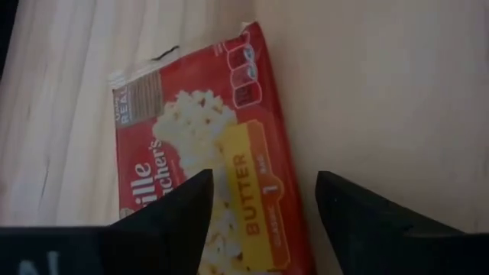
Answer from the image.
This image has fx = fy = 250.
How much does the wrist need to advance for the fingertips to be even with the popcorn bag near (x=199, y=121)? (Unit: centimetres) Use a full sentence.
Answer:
The along-axis distance from the fingertips to the popcorn bag near (x=199, y=121) works out to 2 centimetres.
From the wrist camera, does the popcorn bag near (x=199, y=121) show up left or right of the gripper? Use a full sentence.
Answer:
The side of the gripper that the popcorn bag near (x=199, y=121) is on is the left.
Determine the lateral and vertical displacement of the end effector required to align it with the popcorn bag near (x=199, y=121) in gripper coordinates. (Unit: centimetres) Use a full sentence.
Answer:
The sideways and vertical offset from the gripper's axis to the popcorn bag near (x=199, y=121) is 3 centimetres left and 2 centimetres up.
